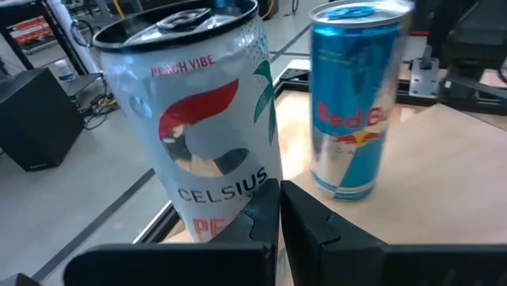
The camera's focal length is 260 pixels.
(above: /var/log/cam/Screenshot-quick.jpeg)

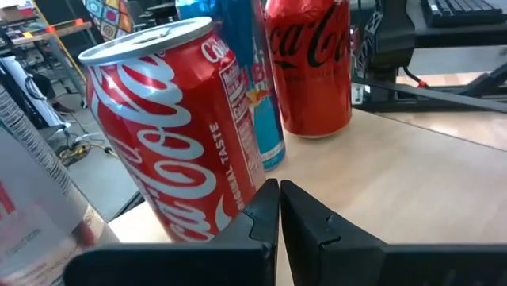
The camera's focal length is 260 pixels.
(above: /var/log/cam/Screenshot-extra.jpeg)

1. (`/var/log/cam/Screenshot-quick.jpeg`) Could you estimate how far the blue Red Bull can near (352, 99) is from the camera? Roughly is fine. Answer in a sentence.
Along the camera's viewing axis, the blue Red Bull can near (352, 99) is 146 mm out.
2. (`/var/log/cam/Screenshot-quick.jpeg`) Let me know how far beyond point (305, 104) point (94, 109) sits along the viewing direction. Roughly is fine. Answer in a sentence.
Seen from the camera, point (94, 109) lies further off than point (305, 104) by about 1939 mm.
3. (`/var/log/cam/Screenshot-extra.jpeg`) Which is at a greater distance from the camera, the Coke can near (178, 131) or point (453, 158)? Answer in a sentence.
Of the Coke can near (178, 131) and point (453, 158), the more remote from the camera is point (453, 158).
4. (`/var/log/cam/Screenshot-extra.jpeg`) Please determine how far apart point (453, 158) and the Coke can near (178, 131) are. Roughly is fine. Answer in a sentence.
The actual distance between point (453, 158) and the Coke can near (178, 131) is close to 189 mm.
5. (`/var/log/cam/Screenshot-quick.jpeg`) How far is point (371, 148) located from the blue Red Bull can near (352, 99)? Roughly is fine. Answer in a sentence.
The straight-line distance between point (371, 148) and the blue Red Bull can near (352, 99) is 43 mm.
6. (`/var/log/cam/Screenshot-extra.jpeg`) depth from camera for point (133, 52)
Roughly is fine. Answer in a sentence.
The distance from the camera to point (133, 52) is 96 mm.
